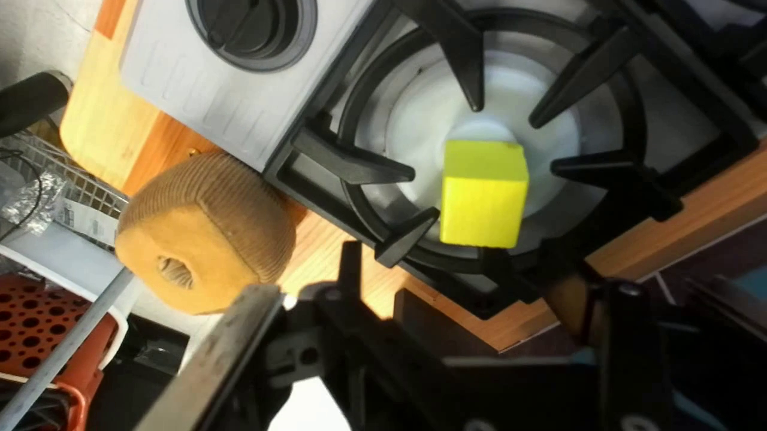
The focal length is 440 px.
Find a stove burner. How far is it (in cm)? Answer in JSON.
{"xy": [509, 88], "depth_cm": 15.3}
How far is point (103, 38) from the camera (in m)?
0.189
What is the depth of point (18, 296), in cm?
77.3
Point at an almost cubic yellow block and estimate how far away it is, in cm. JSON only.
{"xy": [484, 195], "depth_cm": 14.8}
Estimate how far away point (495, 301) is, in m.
0.214
